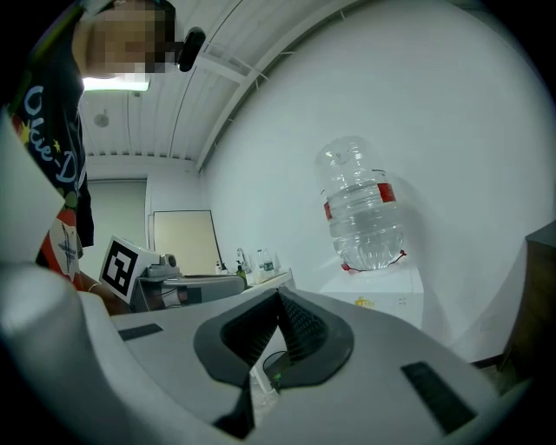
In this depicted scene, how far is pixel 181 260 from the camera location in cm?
142.7

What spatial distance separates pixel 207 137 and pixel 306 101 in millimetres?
1625

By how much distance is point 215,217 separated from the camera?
1.75 m

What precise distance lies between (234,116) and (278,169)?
125.2cm

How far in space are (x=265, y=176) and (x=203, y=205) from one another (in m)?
1.41

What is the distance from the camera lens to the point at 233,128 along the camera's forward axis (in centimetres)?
140.4

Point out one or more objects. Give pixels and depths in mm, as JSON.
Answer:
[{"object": "bottle", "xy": [363, 212], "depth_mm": 323}]

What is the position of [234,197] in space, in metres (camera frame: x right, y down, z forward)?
(-0.475, -0.262, 1.360)

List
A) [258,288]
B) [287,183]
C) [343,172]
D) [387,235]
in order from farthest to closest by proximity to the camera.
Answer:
1. [287,183]
2. [258,288]
3. [343,172]
4. [387,235]

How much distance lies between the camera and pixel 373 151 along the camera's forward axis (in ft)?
1.11

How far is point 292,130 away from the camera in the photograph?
81.9cm

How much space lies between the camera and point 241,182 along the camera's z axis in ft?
4.12

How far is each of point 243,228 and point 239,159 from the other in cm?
73.3

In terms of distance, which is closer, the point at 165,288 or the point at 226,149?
the point at 165,288

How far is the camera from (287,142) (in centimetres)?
85.6

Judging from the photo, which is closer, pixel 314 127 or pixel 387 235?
pixel 387 235

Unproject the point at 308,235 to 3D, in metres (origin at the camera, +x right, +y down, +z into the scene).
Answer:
(0.179, 0.079, 0.776)

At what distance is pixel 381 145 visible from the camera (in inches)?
18.59
